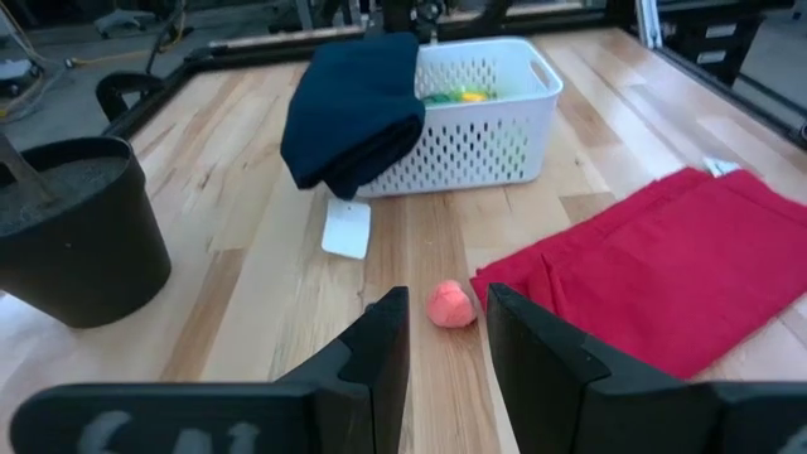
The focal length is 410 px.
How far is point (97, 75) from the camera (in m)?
3.540
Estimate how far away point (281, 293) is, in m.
0.301
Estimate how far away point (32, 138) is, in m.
2.728
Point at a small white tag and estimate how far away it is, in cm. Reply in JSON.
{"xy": [347, 230], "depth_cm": 32.5}
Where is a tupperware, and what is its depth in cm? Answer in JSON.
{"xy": [473, 116], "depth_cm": 31.6}
